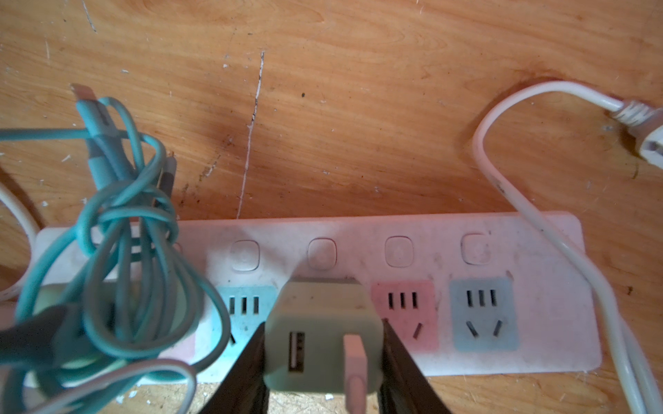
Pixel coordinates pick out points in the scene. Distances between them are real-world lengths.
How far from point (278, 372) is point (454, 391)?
0.13 m

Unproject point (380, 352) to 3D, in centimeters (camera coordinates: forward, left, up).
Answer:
(7.6, -1.9, -4.7)

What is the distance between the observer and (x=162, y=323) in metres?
0.07

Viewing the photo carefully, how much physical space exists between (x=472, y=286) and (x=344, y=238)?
0.07m

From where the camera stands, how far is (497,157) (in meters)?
0.17

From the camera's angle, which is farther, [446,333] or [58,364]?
[446,333]

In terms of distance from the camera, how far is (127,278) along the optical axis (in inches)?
3.10

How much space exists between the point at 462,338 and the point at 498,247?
0.05m

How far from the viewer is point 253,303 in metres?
0.12

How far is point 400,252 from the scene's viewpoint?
128 millimetres

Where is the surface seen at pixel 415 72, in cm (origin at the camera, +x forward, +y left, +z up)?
(17.2, -6.8, 8.8)

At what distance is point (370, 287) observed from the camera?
0.413ft

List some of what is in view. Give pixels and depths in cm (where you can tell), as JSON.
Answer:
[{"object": "pink connector", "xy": [355, 361], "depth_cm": 6.6}, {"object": "power strip", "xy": [538, 251], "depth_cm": 12.7}, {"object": "tangled teal cable", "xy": [118, 222]}, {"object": "plug", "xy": [323, 333], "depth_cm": 7.6}]

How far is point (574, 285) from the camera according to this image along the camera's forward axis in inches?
4.93

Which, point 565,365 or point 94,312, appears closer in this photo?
point 94,312

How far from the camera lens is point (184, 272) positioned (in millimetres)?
90

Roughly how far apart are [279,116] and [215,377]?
15.2 centimetres
